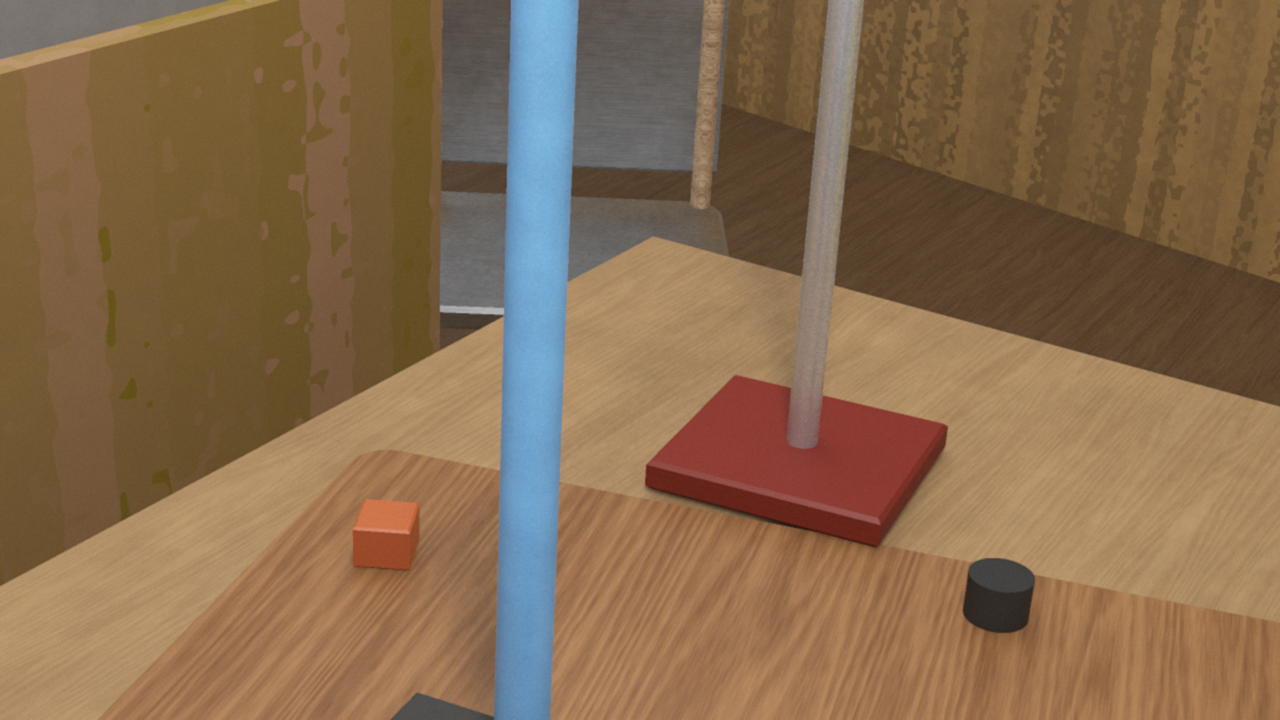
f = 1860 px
deeper object, the cap @ <998, 595> vs the surface at <165, 339>: surface at <165, 339>
the block @ <386, 534> camera range (centimeters): 78.3
range offset the surface at <571, 378> behind the surface at <530, 391> (centimeters): 40.4
foreground pick, the surface at <635, 470> vs the surface at <505, 119>: surface at <635, 470>
